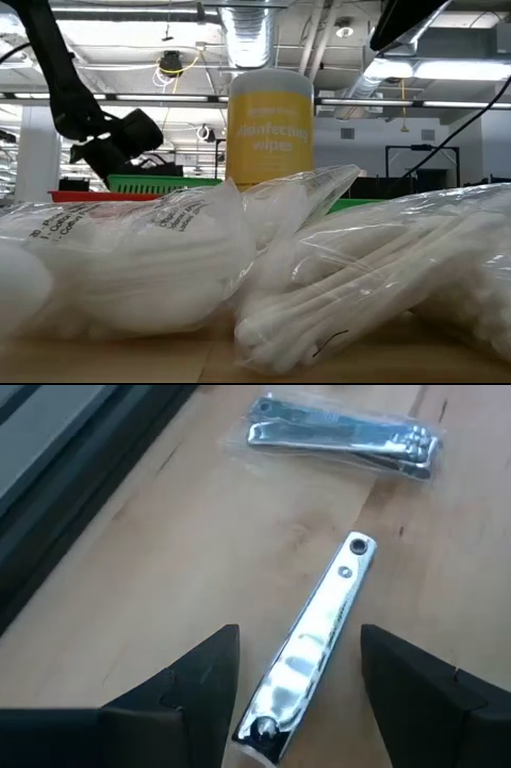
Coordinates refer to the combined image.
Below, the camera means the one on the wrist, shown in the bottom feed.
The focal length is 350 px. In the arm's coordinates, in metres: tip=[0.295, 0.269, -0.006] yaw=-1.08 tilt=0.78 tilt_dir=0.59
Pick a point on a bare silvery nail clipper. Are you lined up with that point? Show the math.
Bare silvery nail clipper: pixel (316, 632)
Going straight down, the gripper lands at: (305, 639)
Error right in the picture ≈ 0.004 m
Error up in the picture ≈ 0.003 m
Picture right, in the arm's axes = (cos(yaw), sin(yaw)) = (cos(-1.08), sin(-1.08)) = (0.471, -0.882)
Picture up, in the arm's axes = (-sin(yaw), cos(yaw)) = (0.882, 0.471)
Move = error right · picture right + error up · picture up = 0.004 · (0.471, -0.882) + 0.003 · (0.882, 0.471) = (0.005, -0.002) m
Target = tip + move = (0.295, 0.269) + (0.005, -0.002) = (0.300, 0.267) m
Distance to move = √(0.005² + (-0.002)²) = 0.005 m
Lined up (within 0.02 m)? 0.005 < 0.02, so yes
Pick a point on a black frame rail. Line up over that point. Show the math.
Black frame rail: pixel (49, 482)
Going straight down, the gripper lands at: (305, 639)
Error right in the picture ≈ -0.088 m
Error up in the picture ≈ 0.055 m
Picture right, in the arm's axes = (cos(yaw), sin(yaw)) = (cos(-1.08), sin(-1.08)) = (0.471, -0.882)
Picture up, in the arm's axes = (-sin(yaw), cos(yaw)) = (0.882, 0.471)
Move = error right · picture right + error up · picture up = -0.088 · (0.471, -0.882) + 0.055 · (0.882, 0.471) = (0.007, 0.104) m
Target = tip + move = (0.295, 0.269) + (0.007, 0.104) = (0.302, 0.373) m
Distance to move = √(0.007² + 0.104²) = 0.104 m
Lined up before the move (within 0.02 m)? 0.104 ≥ 0.02, so no
